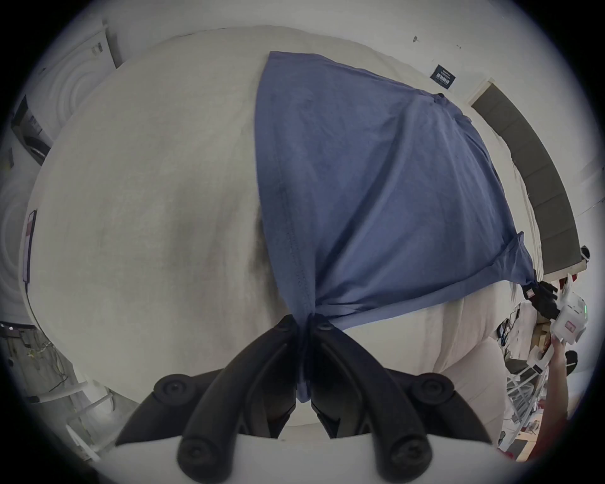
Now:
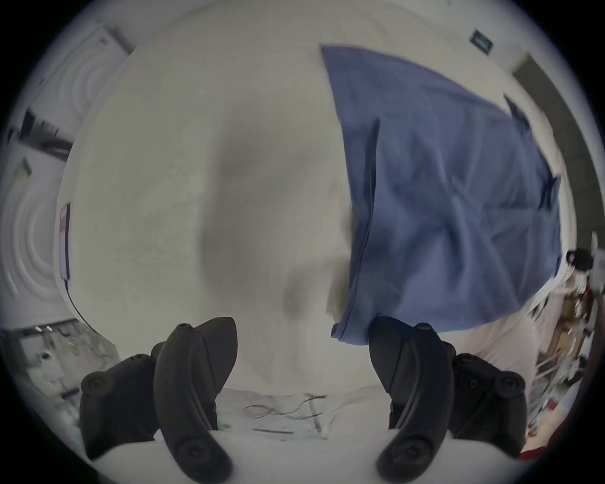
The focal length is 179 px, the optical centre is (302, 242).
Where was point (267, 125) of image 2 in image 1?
[166, 160]
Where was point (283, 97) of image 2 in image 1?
[184, 135]
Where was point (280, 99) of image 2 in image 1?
[182, 137]
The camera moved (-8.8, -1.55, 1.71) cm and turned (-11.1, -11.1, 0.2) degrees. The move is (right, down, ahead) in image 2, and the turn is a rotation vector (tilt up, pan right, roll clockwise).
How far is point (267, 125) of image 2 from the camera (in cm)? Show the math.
In image 1: (166, 160)
Lens distortion: too large to triangulate
Estimated depth ≈ 13.0 cm
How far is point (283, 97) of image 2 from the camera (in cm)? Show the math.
In image 1: (184, 135)
Lens distortion: too large to triangulate
Estimated depth ≈ 13.1 cm
